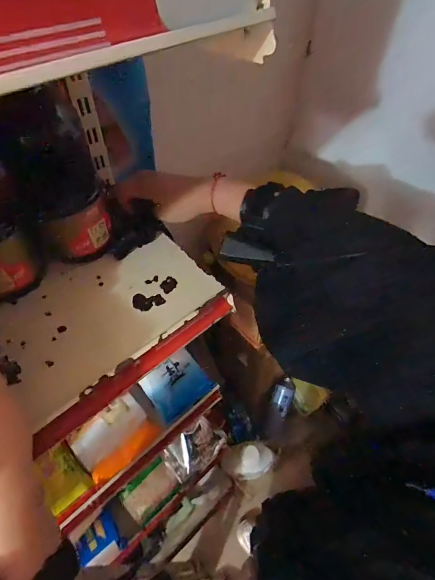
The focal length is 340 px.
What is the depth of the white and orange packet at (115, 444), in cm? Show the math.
Endpoints: (82, 465), (146, 413)
True span ≈ 14.6 cm
Apparent span = √((146 − 82)² + (465 − 413)²) = 82 px
Depth = focal length × true span / apparent span = 340 × 14.6 / 82 = 60.5 cm
